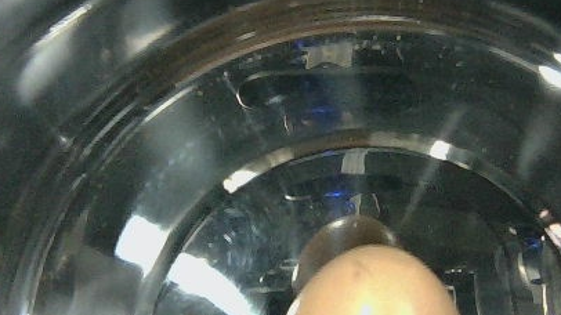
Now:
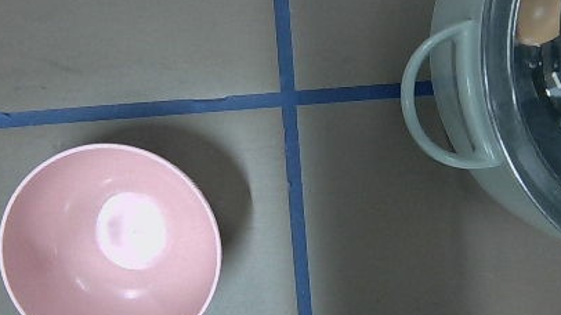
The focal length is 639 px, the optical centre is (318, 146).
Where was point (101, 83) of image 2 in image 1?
out of view
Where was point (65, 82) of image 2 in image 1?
out of view
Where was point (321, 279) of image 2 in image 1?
out of view
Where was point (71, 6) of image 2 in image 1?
out of view
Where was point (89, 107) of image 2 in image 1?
out of view
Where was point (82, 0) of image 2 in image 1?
out of view
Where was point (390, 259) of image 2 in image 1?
out of view
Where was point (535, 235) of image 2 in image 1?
out of view
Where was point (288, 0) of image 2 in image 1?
out of view
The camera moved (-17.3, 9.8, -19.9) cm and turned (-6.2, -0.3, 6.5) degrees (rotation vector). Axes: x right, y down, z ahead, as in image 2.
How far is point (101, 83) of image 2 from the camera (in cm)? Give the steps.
Match in image 1: out of view, so can't triangulate
Depth by eye: about 42.8 cm
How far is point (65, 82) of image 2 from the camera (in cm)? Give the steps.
Match in image 1: out of view, so can't triangulate
Depth by eye: about 42.8 cm
